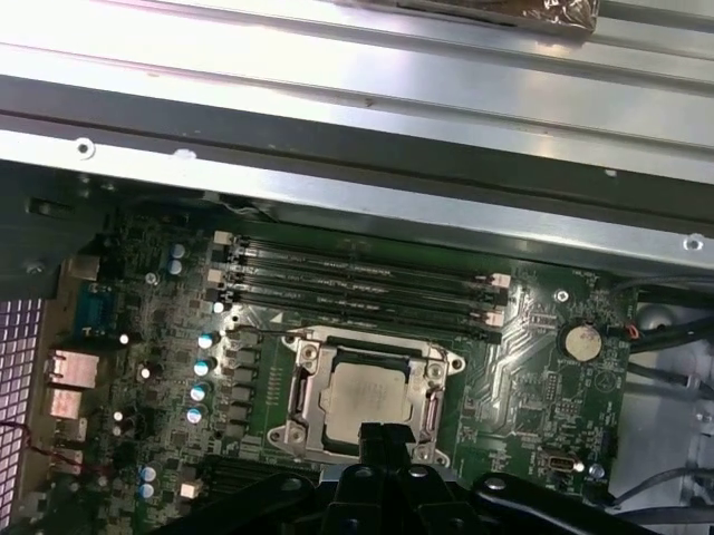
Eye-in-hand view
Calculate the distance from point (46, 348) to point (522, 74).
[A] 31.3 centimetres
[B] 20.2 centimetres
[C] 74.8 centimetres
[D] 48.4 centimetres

A

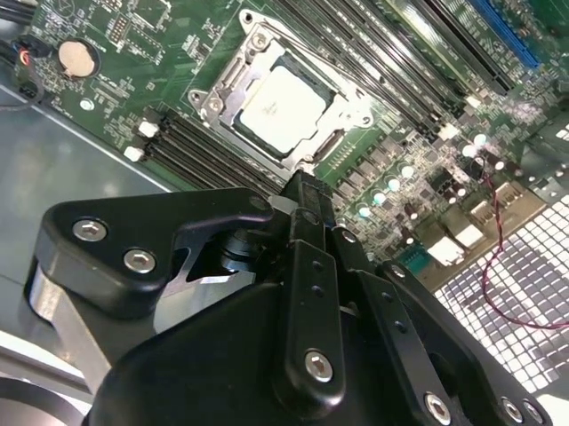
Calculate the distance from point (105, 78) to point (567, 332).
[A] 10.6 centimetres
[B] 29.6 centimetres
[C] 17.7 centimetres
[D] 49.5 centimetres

B

